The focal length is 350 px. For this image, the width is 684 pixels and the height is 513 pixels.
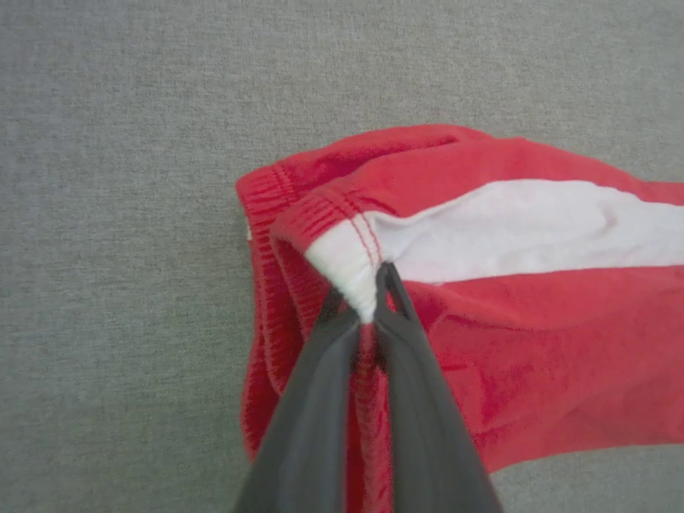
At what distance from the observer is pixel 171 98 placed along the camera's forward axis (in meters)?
0.142

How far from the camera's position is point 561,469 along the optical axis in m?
0.165

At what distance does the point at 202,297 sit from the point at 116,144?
2.73 inches

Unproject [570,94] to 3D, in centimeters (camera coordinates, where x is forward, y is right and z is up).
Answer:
(18.3, 12.7, 9.0)

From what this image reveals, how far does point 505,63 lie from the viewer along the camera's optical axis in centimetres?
17.7

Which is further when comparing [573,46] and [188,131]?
[573,46]

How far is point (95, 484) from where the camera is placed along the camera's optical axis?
0.414 feet

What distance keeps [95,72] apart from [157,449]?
0.150m

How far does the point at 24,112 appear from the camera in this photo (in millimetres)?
132

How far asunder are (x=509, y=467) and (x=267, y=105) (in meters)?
0.197

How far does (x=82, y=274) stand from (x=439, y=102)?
169 mm

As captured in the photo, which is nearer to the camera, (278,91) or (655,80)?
(278,91)

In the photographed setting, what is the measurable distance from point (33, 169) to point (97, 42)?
5.9cm

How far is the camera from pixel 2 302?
0.409 feet

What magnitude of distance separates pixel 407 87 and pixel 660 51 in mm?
190

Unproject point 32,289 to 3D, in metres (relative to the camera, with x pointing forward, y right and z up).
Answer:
(0.127, -0.113, -0.012)

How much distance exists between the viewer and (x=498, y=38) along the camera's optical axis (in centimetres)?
17.9

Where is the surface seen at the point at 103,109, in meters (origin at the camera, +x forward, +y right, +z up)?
(0.137, -0.095, 0.059)

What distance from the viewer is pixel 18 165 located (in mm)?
130

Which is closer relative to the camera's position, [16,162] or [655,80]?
[16,162]

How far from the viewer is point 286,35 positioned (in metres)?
0.156
